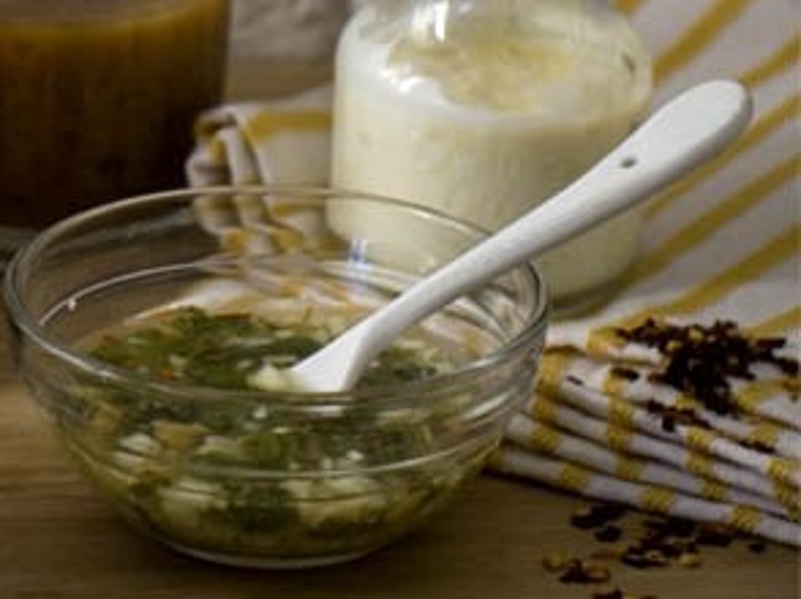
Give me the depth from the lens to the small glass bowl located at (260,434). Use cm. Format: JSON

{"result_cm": 96.5}

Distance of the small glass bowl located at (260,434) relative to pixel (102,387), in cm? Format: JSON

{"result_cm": 3.6}

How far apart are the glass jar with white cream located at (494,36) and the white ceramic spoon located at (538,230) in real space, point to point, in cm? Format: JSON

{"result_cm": 9.1}

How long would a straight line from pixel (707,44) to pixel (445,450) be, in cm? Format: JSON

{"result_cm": 24.9}

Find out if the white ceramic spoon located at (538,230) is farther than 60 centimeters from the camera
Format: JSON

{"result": true}

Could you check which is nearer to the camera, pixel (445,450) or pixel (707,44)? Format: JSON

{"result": "pixel (445,450)"}

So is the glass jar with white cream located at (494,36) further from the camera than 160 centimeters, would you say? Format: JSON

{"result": false}

